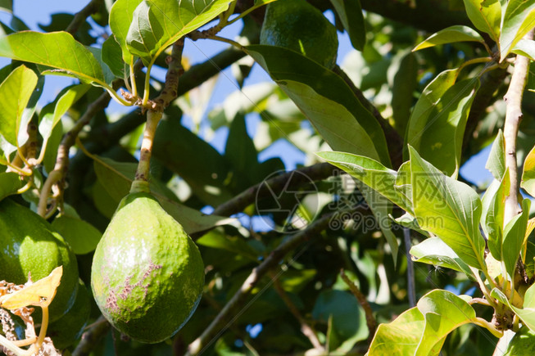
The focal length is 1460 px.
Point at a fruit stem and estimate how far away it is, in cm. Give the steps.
Pixel: (512, 129)
Endpoints: (508, 273), (531, 30)
Span in pixels = √((531 − 508)² + (273 − 30)²) = 244 px
Actual span ≈ 14.1 cm
Depth = focal length × actual span ÷ span in pixels = 1460 × 14.1 ÷ 244 = 84.4 cm
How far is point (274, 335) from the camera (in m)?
1.45
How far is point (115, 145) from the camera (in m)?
1.50
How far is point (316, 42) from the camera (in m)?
1.04
